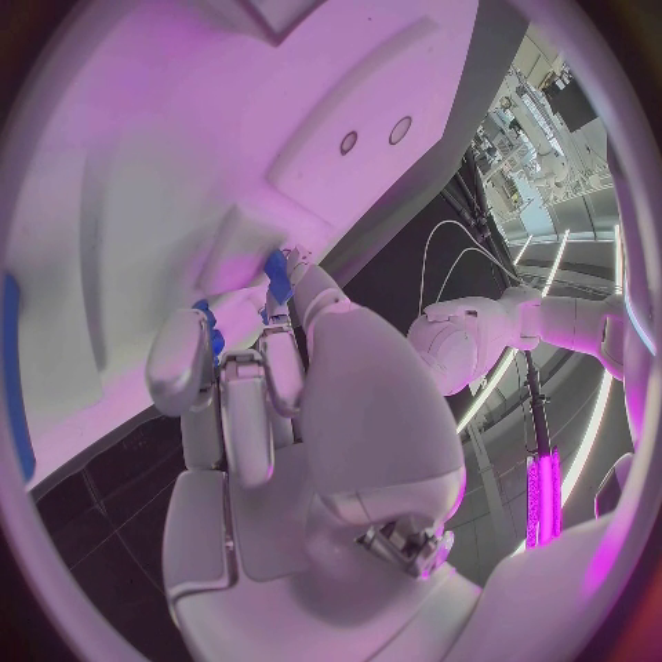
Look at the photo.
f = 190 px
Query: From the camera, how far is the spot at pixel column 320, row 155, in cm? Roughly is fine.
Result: Approx. 8 centimeters.
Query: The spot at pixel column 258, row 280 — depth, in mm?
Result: Approx. 144 millimeters.
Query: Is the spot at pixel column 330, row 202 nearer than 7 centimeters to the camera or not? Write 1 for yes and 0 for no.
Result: 0
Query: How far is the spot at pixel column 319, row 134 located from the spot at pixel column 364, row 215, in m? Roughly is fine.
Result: Approx. 0.16 meters.
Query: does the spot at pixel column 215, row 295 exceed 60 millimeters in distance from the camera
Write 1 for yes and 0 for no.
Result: 1
